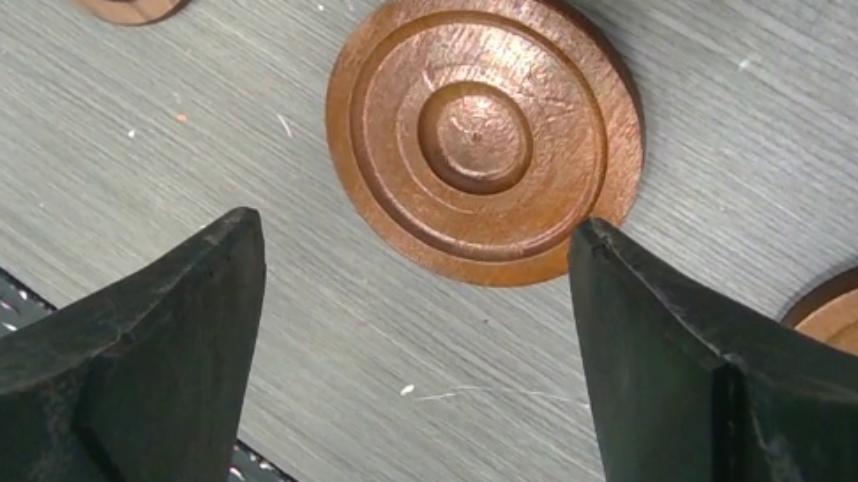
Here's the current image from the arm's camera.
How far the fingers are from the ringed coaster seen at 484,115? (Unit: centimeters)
10.9 cm in a straight line.

